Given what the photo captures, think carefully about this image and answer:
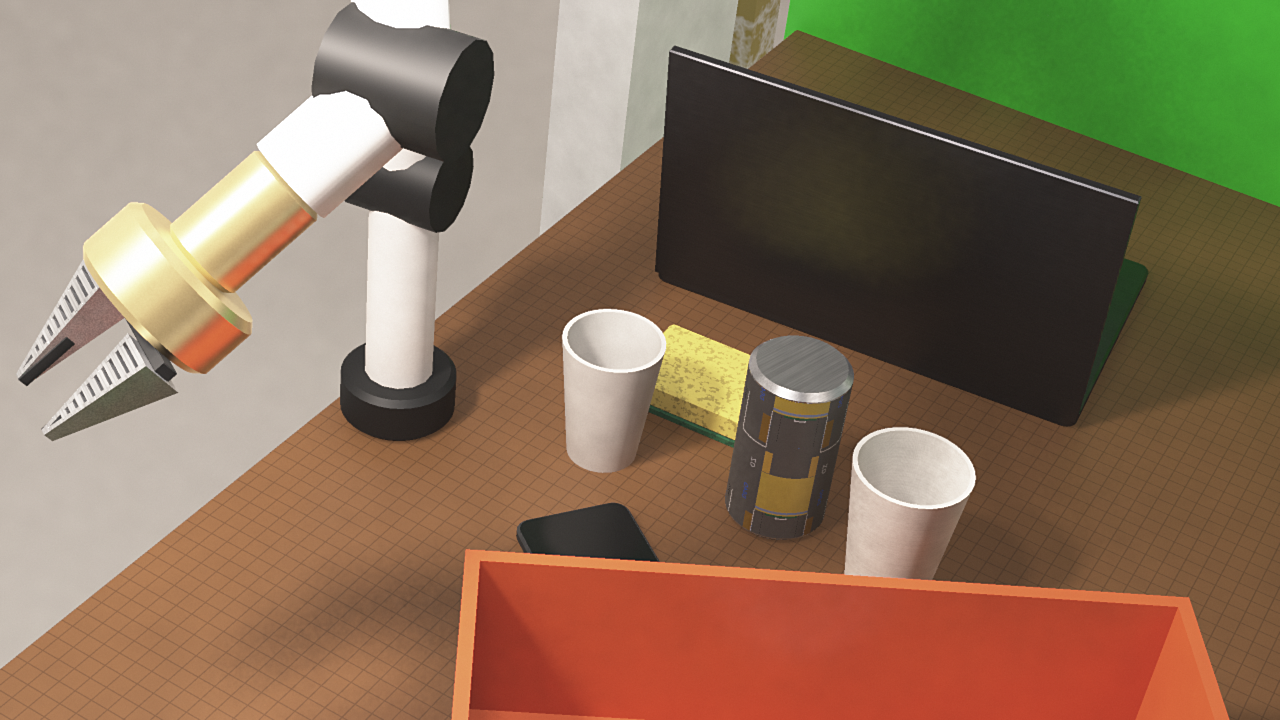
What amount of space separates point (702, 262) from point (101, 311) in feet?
1.992

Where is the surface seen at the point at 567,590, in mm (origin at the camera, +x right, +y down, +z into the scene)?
(-39, 125, 1069)

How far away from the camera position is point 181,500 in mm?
2468

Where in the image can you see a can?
[788,436]

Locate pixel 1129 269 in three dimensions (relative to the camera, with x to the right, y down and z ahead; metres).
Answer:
(0.384, -0.071, 1.543)

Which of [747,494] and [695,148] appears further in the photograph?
[695,148]

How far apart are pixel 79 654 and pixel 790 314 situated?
0.572 metres

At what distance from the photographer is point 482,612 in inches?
42.44

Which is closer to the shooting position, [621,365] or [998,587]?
[998,587]

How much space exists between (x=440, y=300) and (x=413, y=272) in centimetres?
162.2

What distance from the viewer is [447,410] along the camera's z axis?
4.314 feet

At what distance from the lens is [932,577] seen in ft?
4.020

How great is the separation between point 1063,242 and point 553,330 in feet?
1.212

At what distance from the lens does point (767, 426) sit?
121.5cm

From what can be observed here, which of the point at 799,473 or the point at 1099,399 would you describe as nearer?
the point at 799,473

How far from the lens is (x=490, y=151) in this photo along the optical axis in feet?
10.471

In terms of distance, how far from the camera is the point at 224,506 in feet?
4.073

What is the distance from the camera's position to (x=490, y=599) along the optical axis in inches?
42.21
